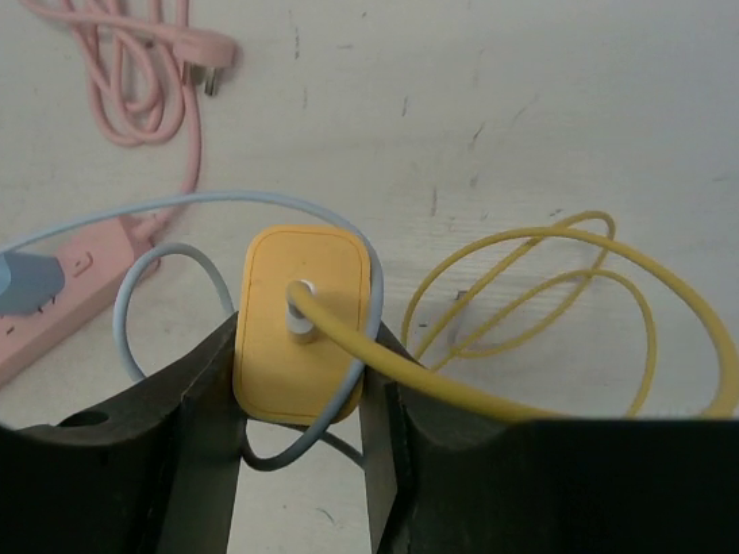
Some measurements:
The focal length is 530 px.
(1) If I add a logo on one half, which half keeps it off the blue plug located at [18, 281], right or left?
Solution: right
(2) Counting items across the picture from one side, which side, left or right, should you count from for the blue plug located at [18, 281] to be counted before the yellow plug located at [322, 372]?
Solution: left
